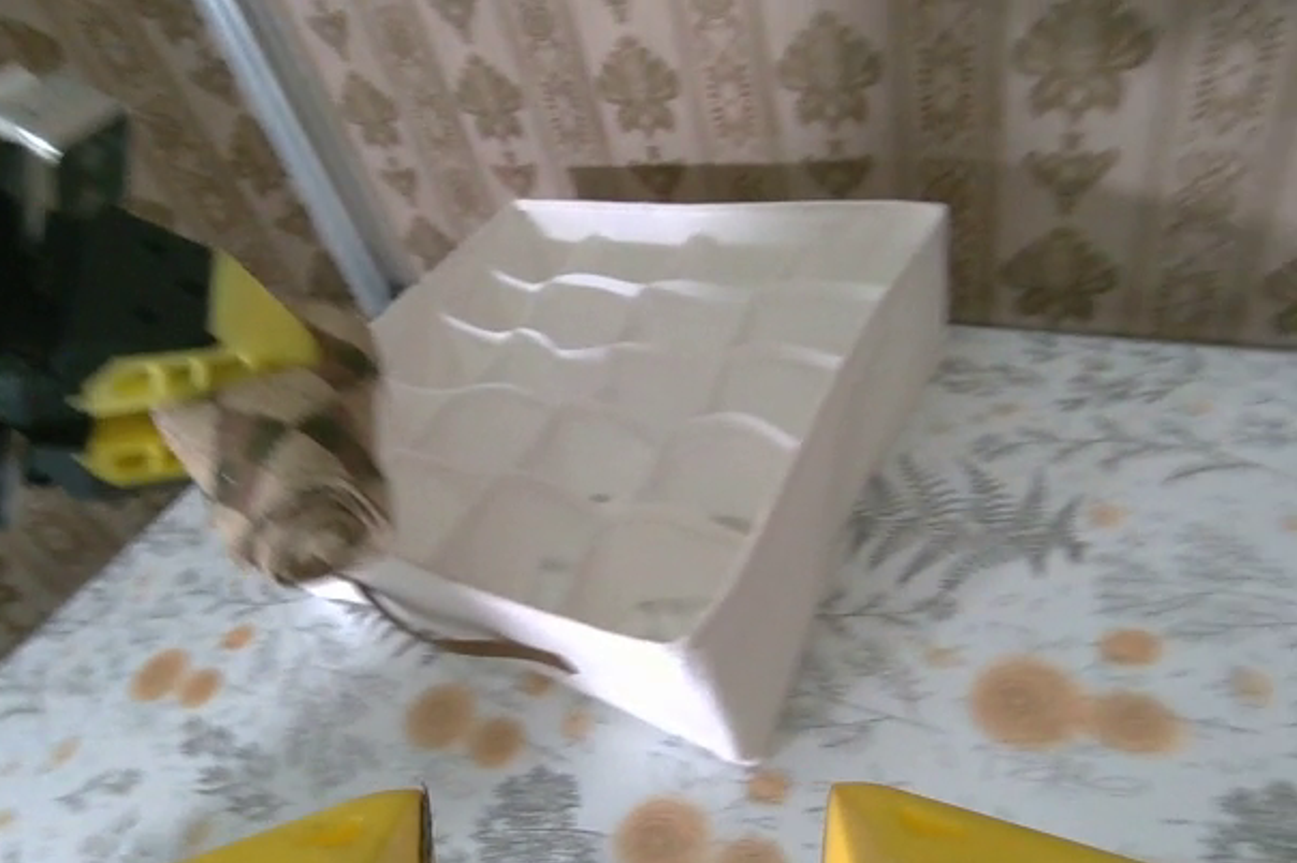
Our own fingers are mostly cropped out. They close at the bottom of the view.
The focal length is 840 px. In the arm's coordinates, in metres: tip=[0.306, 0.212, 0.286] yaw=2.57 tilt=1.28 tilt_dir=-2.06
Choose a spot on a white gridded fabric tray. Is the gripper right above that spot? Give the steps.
White gridded fabric tray: at (817, 554)
Where the gripper would land: below the picture
Offset right in the picture: about 0.038 m
Offset up in the picture: about 0.241 m
Picture right, in the arm's axes = (cos(yaw), sin(yaw)) = (cos(2.57), sin(2.57)) = (-0.841, 0.541)
Picture up, in the arm's axes = (-sin(yaw), cos(yaw)) = (-0.541, -0.841)
Move = offset right * picture right + offset up * picture up = 0.038 * (-0.841, 0.541) + 0.241 * (-0.541, -0.841) = (-0.162, -0.182) m
New position = tip + move = (0.306, 0.212) + (-0.162, -0.182) = (0.144, 0.030) m
Length of the move = sqrt((-0.162)^2 + (-0.182)^2) = 0.244 m
Lined up (within 0.02 m)? 0.244 >= 0.02, so no
